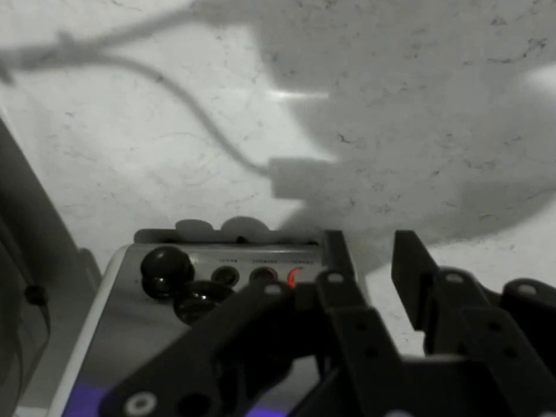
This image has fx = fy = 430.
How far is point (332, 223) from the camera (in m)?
0.285
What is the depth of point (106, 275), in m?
0.254
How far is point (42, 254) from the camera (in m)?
0.325
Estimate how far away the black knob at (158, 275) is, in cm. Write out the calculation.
Actual size ≈ 3.0 cm
Edge pixels: (143, 288), (185, 253)
Size in the image = √((185 − 143)² + (288 − 253)²) = 55 px
Distance = focal length × actual size / size in the image = 430 × 3.0 / 55 = 23.5 cm
